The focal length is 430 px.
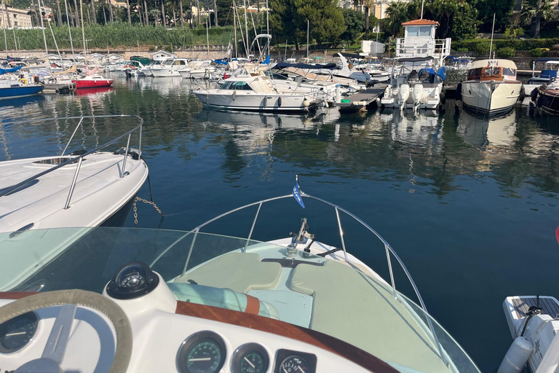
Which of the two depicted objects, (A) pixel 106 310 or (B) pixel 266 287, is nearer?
(A) pixel 106 310

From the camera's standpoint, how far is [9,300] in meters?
2.76

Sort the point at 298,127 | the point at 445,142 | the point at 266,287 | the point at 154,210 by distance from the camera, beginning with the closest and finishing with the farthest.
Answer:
the point at 266,287
the point at 154,210
the point at 445,142
the point at 298,127

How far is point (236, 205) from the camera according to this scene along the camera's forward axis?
11898 millimetres

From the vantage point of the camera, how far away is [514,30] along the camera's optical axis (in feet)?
154

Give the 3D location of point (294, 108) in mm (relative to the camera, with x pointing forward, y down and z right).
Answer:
(26656, -4859, 935)

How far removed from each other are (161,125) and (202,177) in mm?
10627

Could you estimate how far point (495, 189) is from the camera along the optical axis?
12867mm

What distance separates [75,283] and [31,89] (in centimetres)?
3870

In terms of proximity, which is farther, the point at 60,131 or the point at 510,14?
the point at 510,14

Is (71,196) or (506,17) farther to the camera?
(506,17)

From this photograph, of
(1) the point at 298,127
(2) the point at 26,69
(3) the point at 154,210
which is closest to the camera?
(3) the point at 154,210

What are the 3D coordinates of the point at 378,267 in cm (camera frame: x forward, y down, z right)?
(873, 165, 202)

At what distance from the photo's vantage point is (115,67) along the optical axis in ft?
208

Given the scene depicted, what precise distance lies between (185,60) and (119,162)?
56087mm

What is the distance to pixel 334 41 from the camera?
63969 mm

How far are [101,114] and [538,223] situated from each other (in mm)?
25551

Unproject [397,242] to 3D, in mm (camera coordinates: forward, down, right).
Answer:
(9648, 1263, 2667)

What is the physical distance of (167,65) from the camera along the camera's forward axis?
58.0 meters

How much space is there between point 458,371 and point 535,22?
178ft

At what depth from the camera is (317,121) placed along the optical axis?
25.0 meters

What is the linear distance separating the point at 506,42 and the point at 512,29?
6450mm

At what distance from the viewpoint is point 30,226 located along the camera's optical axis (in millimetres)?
6074
